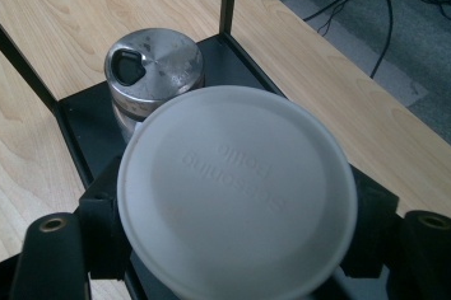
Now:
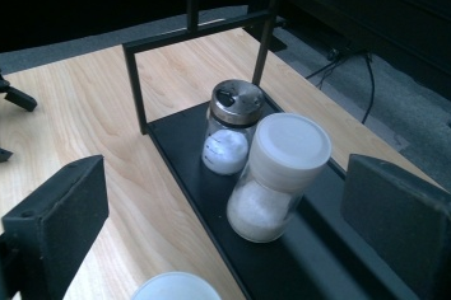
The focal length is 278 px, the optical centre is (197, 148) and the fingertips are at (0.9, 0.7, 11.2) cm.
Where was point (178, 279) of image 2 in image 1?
out of view
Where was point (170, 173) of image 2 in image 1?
[80, 179]
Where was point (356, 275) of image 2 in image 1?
out of view
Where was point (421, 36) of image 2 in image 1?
out of view
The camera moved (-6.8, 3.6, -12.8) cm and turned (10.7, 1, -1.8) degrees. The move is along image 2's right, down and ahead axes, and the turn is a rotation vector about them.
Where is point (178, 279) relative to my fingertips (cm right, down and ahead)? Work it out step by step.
Match in image 1: out of view, so can't triangulate
Estimated depth ≈ 15.6 cm
Right of the camera = (x - centre x) * depth / focal length = (178 - 197) * 15.6 / 278 = -1.1 cm
Down from the camera = (y - centre y) * depth / focal length = (279 - 148) * 15.6 / 278 = 7.4 cm
From the fingertips = (right, down, depth) - fingertips = (-1.1, 7.4, 15.6) - (0.9, 0.7, 11.2) = (-2.0, 6.7, 4.4) cm
If I closed now, would that point be between the fingertips? no
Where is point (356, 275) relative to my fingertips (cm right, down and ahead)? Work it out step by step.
Match in image 1: out of view, so can't triangulate
Estimated depth ≈ 28.2 cm
Right of the camera ≈ 16.3 cm
Down from the camera ≈ 13.1 cm
From the fingertips = (right, down, depth) - fingertips = (16.3, 13.1, 28.2) - (0.9, 0.7, 11.2) = (15.4, 12.4, 17.0) cm
If I closed now, would that point be between the fingertips? no
